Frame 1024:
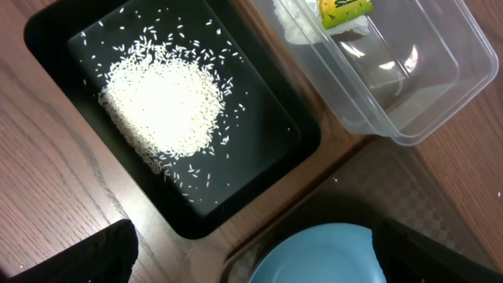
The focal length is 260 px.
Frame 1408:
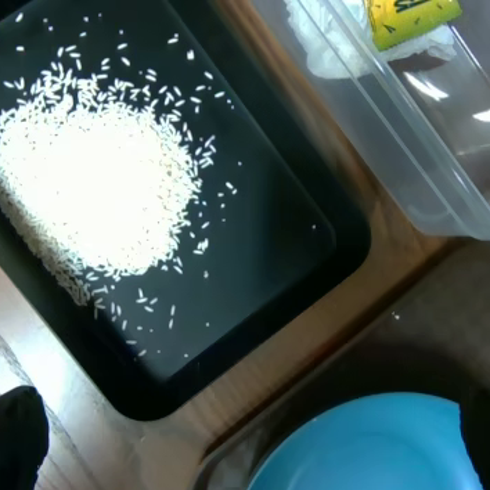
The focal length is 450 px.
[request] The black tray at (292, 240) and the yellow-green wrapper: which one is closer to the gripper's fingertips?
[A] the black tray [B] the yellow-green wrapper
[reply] [A]
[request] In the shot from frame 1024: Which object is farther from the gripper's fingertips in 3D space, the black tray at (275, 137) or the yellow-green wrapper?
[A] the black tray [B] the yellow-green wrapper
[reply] [B]
